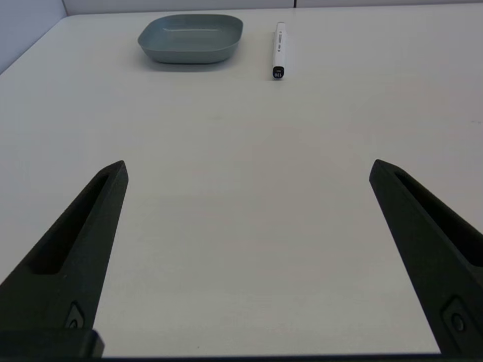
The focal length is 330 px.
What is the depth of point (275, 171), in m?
0.27
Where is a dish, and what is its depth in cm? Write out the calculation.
Location: (191, 37)
Edge pixels: (138, 39), (240, 39)
Apparent size = 240 - 138 = 102 px
Real size ≈ 13.6 cm
Distance from the camera = focal length × real size / apparent size = 330 × 13.6 / 102 = 44.0 cm
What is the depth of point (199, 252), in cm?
21.3
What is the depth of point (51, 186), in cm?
26.4
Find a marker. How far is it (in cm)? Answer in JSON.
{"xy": [278, 50], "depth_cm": 40.4}
